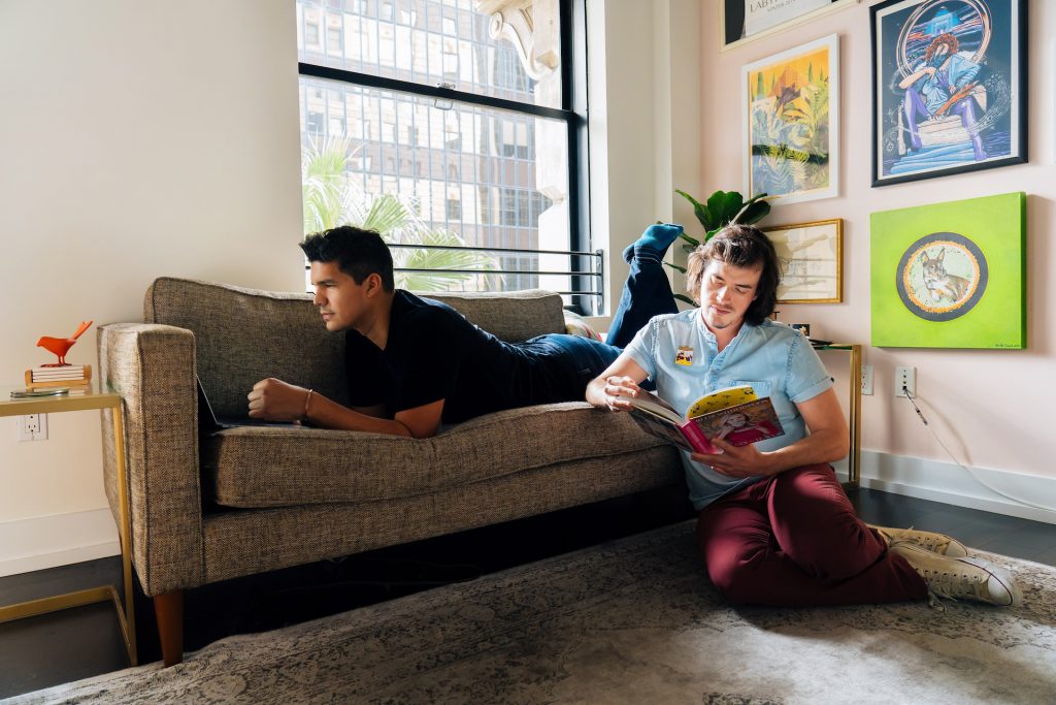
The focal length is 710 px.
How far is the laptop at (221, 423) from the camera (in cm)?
145.0
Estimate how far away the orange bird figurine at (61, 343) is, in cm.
167.9
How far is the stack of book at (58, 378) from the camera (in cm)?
165.5
